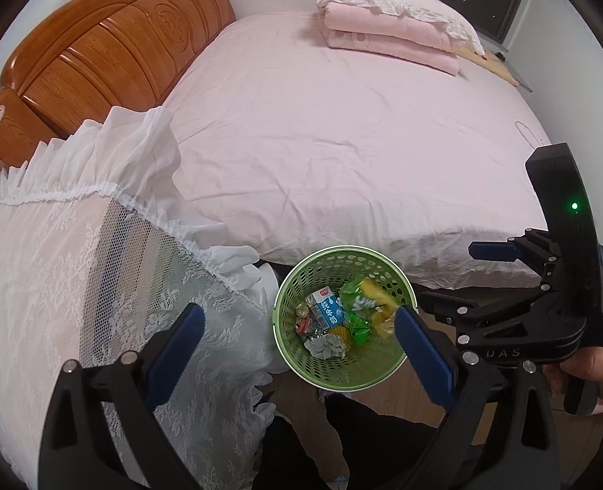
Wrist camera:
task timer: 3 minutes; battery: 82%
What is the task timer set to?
The task timer is set to 3 minutes.
Which of the green bin at (282, 324) and the bed at (343, 145) is at the front, depth-wise?
green bin
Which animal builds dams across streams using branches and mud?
Beavers build dams across streams using branches and mud.
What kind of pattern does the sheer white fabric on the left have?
Floral lace
is the blue carton at (328, 311) further away than 100 cm from cam
Write 1 for yes and 0 for no.
0
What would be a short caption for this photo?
Grippers in a bedroom
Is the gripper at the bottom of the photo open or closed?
The gripper is open.
What is the direct line distance between the spot at (163, 75) and the bed at (343, 145) in centimeters?
69.8
